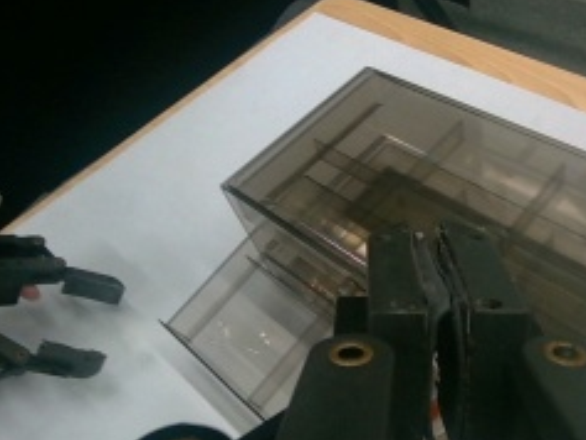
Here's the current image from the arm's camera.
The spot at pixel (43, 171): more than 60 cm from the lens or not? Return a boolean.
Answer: True
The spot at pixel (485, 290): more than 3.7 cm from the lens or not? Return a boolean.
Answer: True
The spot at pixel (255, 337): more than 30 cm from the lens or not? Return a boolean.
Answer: True
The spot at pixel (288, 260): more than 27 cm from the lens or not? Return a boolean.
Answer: True
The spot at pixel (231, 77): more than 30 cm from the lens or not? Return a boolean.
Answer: True
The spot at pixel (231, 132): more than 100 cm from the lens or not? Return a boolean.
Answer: False
